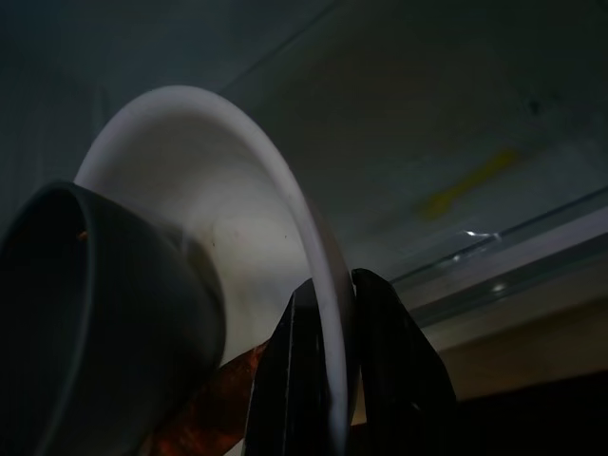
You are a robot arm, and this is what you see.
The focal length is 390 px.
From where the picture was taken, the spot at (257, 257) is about 14.0cm away.
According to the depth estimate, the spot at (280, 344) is 7.8cm from the camera.
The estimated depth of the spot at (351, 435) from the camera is 7.1cm.
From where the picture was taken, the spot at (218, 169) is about 13.4cm away.
